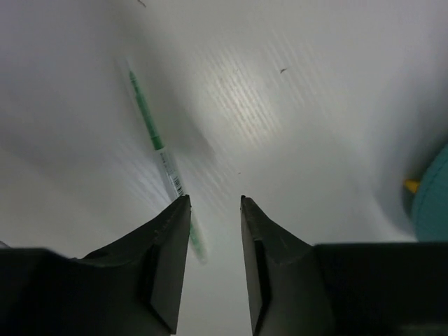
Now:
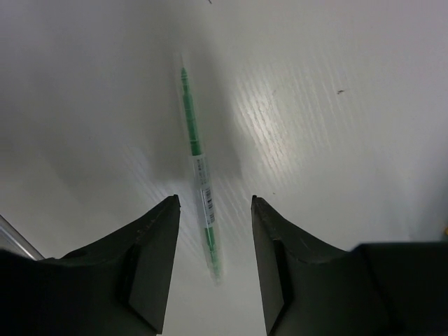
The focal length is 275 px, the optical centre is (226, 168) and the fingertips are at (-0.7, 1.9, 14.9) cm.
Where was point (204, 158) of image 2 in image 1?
[167, 151]
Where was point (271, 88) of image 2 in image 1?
[217, 77]
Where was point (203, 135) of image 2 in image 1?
[161, 128]
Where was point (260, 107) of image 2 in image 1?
[211, 95]
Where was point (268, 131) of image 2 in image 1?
[222, 116]
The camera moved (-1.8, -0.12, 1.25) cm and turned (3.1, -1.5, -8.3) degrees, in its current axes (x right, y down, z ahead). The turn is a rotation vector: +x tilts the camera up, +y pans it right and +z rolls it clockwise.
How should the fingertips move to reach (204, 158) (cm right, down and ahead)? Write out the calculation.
Same point in image 1: (167, 151)
Lens distortion: small
Without the rotation = (167, 151) rotated by (-3.1, 1.5, 8.3) degrees = (177, 158)
Shift in x = 177 - 204 = -27 px
Pixels from centre = 177 - 226 = -49 px
Depth = (focal length * move right - pixels from centre * move ahead) / shift = (275 * (-1.8) - (-49) * 1.25) / (-27) = (-495 - (-61.25)) / (-27) = -433.75 / (-27) = 16.1 cm
Right of the camera = (x - centre x) * depth / focal length = (204 - 226) * 16.1 / 275 = -1.3 cm
Down from the camera = (y - centre y) * depth / focal length = (158 - 168) * 16.1 / 275 = -0.6 cm
Offset = (right, down, depth) - fingertips = (-1.3, -0.6, 16.1) - (-0.7, 1.9, 14.9) = (-0.6, -2.5, 1.2) cm
If I closed now, would that point be between the fingertips? no
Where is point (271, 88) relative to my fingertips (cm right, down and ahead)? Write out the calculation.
Same point in image 1: (217, 77)
Lens distortion: small
Without the rotation = (217, 77) rotated by (-3.1, 1.5, 8.3) degrees = (236, 93)
Shift in x = 236 - 271 = -35 px
Pixels from centre = 236 - 226 = 10 px
Depth = (focal length * move right - pixels from centre * move ahead) / shift = (275 * (-1.8) - 10 * 1.25) / (-35) = (-495 - 12.5) / (-35) = -507.5 / (-35) = 14.5 cm
Right of the camera = (x - centre x) * depth / focal length = (271 - 226) * 14.5 / 275 = 2.4 cm
Down from the camera = (y - centre y) * depth / focal length = (88 - 168) * 14.5 / 275 = -4.2 cm
Offset = (right, down, depth) - fingertips = (2.4, -4.2, 14.5) - (-0.7, 1.9, 14.9) = (3.1, -6.1, -0.4) cm
If I closed now, would that point be between the fingertips? no
